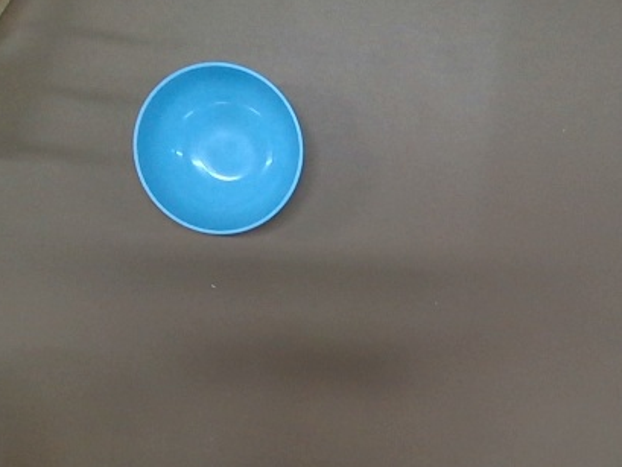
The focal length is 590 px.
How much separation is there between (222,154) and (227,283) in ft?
0.39

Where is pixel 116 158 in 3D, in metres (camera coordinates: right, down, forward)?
(-0.171, -0.065, 0.533)

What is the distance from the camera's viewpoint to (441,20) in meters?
0.51

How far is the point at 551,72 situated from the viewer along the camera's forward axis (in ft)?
1.68

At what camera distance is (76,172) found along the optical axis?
0.54 m

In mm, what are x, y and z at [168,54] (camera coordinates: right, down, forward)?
(-122, -153, 519)

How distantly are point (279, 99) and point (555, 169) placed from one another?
0.26m

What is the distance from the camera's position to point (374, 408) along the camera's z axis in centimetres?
56.1

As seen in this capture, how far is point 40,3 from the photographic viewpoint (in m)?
0.52

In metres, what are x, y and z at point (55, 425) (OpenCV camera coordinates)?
(-0.248, 0.187, 0.571)

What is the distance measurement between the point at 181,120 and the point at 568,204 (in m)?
0.35

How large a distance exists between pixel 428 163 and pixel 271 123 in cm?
14.3

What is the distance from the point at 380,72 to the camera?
1.696 feet

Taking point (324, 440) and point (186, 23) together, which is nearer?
point (186, 23)

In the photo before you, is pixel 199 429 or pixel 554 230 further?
pixel 199 429

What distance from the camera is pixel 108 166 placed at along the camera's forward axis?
53.4 centimetres

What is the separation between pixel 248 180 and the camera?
0.52 meters

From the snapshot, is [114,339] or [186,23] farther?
[114,339]

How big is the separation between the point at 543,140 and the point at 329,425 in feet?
1.09

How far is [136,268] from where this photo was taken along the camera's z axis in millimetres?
547

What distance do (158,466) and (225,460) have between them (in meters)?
0.07
